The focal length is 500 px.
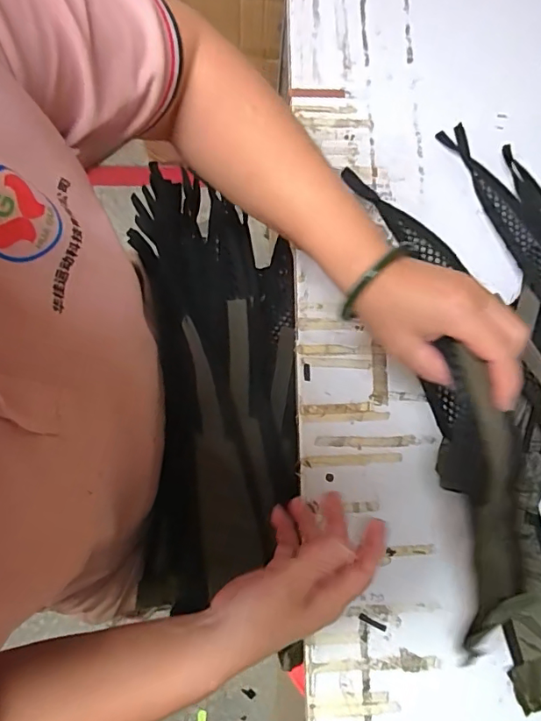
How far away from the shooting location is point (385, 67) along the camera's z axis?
601 millimetres

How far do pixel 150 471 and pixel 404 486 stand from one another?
0.249m

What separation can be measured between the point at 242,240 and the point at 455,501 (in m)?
0.365

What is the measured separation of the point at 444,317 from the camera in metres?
0.323

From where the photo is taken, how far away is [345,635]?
0.453 metres

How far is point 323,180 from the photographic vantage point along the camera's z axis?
360 mm

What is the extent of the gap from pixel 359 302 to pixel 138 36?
210 mm

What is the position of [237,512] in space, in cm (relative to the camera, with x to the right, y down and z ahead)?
(-3.1, 14.2, 45.7)

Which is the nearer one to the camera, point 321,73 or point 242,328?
point 242,328

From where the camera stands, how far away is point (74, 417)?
30.0 cm

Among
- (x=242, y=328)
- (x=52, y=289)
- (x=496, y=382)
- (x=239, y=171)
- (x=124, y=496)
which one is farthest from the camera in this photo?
(x=242, y=328)

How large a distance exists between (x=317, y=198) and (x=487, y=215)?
28.8 cm

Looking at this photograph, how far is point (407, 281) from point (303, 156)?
0.383ft

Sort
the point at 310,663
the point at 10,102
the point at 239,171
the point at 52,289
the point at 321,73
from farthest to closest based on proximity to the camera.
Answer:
1. the point at 321,73
2. the point at 310,663
3. the point at 239,171
4. the point at 52,289
5. the point at 10,102

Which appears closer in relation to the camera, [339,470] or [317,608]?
[317,608]

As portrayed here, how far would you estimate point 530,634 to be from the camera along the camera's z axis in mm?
453

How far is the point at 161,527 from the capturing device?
0.464m

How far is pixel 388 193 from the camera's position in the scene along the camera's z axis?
1.872ft

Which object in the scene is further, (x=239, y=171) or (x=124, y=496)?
(x=124, y=496)

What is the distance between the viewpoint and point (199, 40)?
342mm

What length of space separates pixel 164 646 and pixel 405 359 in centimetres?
26.6

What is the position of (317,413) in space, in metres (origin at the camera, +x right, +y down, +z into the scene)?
(0.048, 0.054, 0.504)

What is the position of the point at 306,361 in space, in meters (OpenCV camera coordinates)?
(0.037, 0.002, 0.518)
